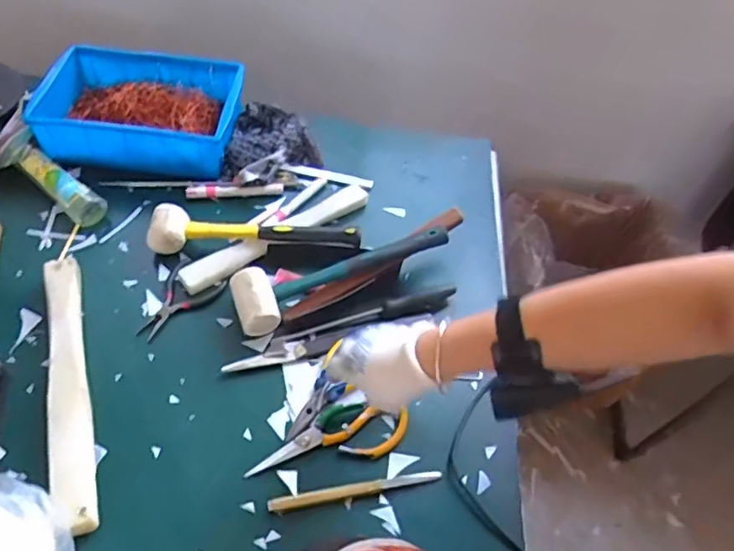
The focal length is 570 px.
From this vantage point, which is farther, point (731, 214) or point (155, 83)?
point (731, 214)

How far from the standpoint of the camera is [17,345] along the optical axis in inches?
25.92

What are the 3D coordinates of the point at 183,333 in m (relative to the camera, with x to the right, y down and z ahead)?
(-0.230, 0.072, 0.700)

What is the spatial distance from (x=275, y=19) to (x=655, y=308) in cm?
152.2

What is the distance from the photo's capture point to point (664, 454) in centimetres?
152.2

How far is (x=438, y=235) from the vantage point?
30.10 inches

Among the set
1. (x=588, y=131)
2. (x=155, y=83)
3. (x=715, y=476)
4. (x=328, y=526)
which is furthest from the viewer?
(x=588, y=131)

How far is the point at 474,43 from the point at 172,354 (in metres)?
1.241

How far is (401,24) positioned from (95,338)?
1257 mm

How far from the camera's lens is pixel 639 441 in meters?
1.537

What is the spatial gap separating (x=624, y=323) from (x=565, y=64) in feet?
4.071

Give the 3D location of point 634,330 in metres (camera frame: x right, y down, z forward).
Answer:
(0.185, 0.038, 0.412)

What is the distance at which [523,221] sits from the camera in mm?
1381

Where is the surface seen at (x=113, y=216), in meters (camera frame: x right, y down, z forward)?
(-0.370, -0.085, 0.809)

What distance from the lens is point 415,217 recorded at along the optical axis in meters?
0.885

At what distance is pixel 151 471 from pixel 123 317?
205 millimetres

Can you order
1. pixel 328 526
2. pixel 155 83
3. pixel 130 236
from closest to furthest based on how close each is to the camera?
pixel 328 526 → pixel 130 236 → pixel 155 83

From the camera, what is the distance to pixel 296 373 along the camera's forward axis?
26.90 inches

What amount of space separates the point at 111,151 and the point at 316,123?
31.9cm

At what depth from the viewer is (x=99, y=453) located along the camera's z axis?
591 mm

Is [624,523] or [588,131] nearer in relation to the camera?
[624,523]

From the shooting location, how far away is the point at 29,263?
2.425 ft

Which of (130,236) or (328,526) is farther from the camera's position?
(130,236)
